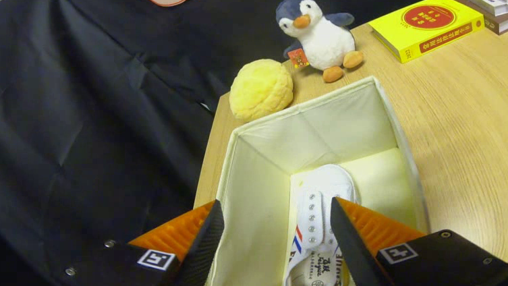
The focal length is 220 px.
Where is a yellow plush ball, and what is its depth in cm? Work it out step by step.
Location: (260, 89)
Edges: (228, 99), (291, 77)
Size in pixels = sqrt((291 - 228)^2 + (99 - 77)^2) = 67 px
Physical size ≈ 15.7 cm
Depth = focal length * physical size / size in pixels = 220 * 15.7 / 67 = 51.6 cm
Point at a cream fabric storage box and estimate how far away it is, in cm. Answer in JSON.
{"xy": [251, 159], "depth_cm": 28.3}
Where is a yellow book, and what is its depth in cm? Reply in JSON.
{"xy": [429, 25], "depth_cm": 37.1}
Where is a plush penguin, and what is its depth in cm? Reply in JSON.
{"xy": [320, 38], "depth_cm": 44.6}
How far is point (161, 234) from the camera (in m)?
0.093
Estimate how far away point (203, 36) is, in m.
0.757
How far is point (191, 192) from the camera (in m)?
0.925
